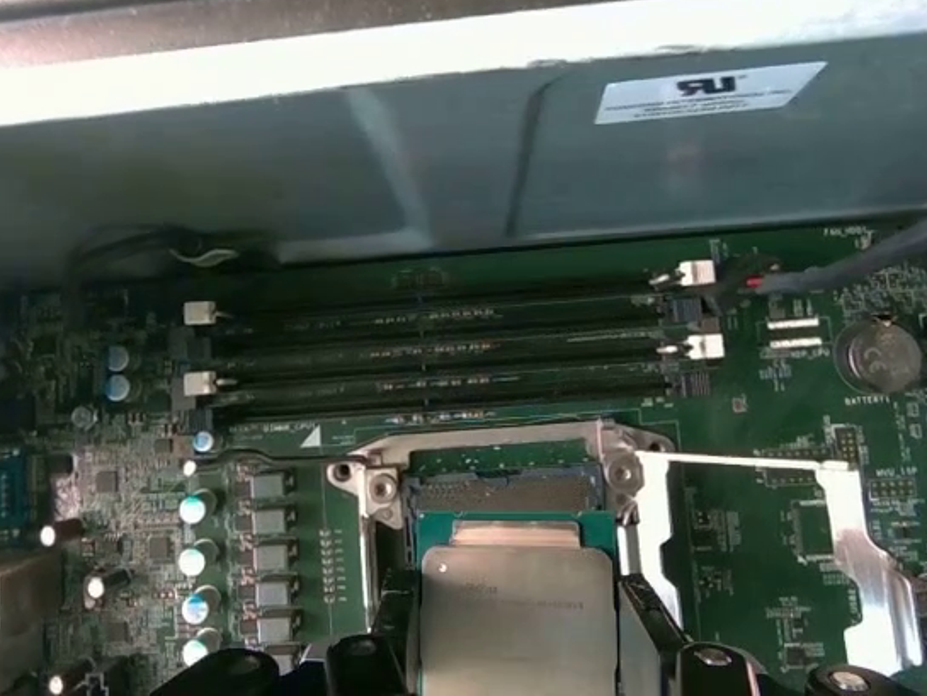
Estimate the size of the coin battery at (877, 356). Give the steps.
Actual size ~ 2.2 cm
Edges: (877, 315), (877, 392)
Apparent size = 392 - 315 = 77 px
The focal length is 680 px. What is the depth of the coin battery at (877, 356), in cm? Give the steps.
Depth = focal length * actual size / apparent size = 680 * 2.2 / 77 = 19.4 cm
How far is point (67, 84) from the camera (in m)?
0.063
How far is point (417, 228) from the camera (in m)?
0.180
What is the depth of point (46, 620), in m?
0.206
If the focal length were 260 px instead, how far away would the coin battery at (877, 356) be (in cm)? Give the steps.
Depth = focal length * actual size / apparent size = 260 * 2.2 / 77 = 7.4 cm
